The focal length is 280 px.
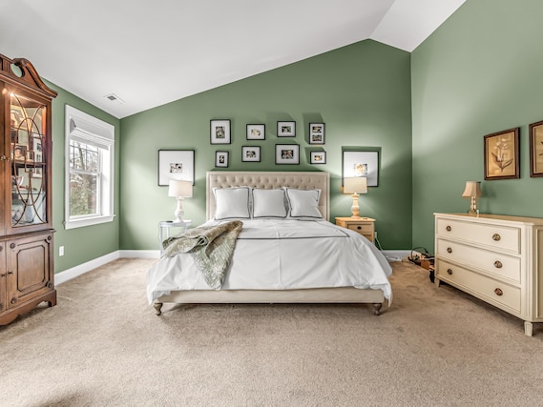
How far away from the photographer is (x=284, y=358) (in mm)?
1753

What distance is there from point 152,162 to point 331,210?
304cm

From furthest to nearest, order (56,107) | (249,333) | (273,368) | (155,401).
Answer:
(56,107) > (249,333) > (273,368) > (155,401)

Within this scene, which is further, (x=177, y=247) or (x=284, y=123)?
(x=284, y=123)

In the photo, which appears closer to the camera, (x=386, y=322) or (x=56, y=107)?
(x=386, y=322)

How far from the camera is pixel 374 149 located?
14.8 ft

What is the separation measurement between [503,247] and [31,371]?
3410 mm

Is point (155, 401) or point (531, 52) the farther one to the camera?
point (531, 52)

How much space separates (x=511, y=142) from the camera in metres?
2.79

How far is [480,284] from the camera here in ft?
8.17

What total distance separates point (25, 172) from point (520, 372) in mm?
3831

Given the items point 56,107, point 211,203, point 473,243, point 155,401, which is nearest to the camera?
point 155,401

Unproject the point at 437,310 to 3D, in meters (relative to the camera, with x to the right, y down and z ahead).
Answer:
(1.50, 0.97, 2.52)

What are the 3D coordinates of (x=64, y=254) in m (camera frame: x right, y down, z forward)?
(-2.51, 0.61, 3.33)

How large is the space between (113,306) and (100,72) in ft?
8.60

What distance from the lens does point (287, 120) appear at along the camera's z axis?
4.53 meters

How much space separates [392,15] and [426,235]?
3.16 m

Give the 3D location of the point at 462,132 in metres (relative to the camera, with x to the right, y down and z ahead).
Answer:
(2.40, -0.90, 3.50)

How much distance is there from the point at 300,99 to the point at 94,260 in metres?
3.92

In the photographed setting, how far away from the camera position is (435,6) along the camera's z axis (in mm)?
3561

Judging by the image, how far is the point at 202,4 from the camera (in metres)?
2.61

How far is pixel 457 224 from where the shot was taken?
110 inches

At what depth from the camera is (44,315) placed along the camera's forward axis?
7.76 feet
